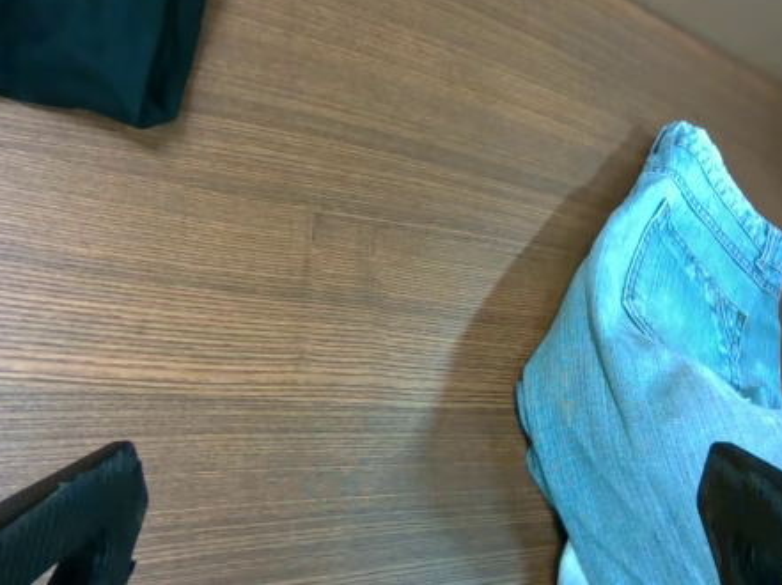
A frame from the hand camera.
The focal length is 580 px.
Which of the two, the stitched pocket or the dark garment at 57,25, is farther from the gripper's fingertips right now?
Answer: the stitched pocket
Taking the dark garment at 57,25 as the fixed target, in which direction, right or left, must the jeans at 648,383 travel within the frame?
Answer: left
In image coordinates, must the dark garment at 57,25 move up or down to reach the jeans at 648,383?
Answer: down
